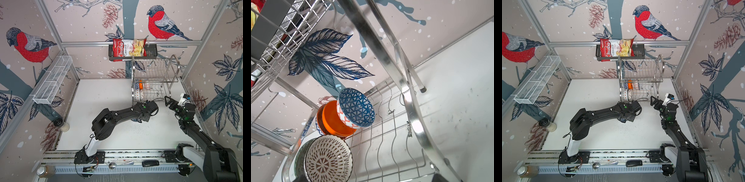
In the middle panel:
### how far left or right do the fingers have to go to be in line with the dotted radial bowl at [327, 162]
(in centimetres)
Roughly 10.5 centimetres to the left for the dotted radial bowl at [327, 162].

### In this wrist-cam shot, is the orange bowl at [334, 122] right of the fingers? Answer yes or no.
no

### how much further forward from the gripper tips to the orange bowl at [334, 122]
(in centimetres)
25.1 centimetres.

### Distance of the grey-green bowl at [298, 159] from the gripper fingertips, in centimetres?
Roughly 23.3 centimetres.

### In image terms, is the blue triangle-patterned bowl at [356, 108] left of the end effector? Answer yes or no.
yes

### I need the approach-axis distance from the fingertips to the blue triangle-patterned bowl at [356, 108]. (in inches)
Around 11.2 inches forward.

